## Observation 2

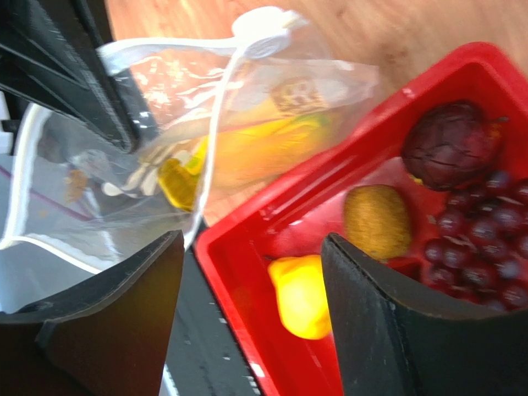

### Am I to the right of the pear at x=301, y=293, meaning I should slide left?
No.

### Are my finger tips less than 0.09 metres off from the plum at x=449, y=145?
No.

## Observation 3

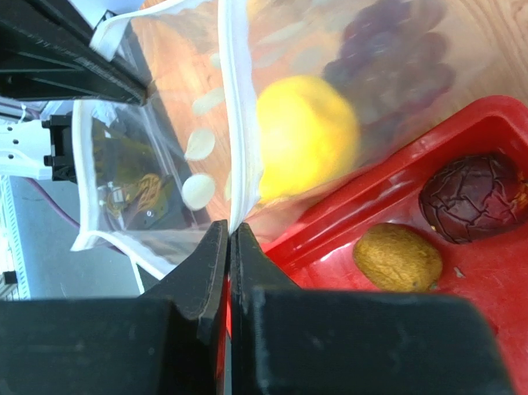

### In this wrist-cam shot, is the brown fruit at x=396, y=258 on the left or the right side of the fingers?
Right.

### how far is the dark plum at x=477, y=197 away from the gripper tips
0.199 metres.

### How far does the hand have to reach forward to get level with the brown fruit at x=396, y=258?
0.063 metres.

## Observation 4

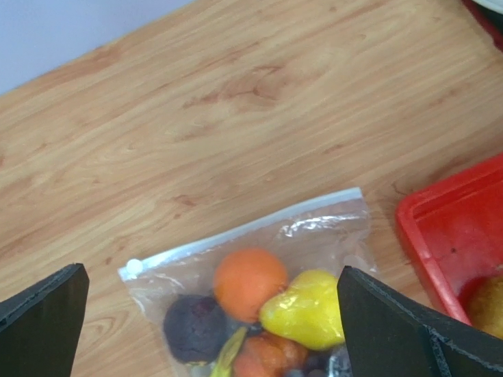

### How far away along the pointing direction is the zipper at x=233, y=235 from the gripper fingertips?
0.234 metres.

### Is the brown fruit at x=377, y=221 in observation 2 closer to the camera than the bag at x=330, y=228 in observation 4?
Yes.

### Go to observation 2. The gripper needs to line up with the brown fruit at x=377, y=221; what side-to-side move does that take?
Right 0.105 metres.

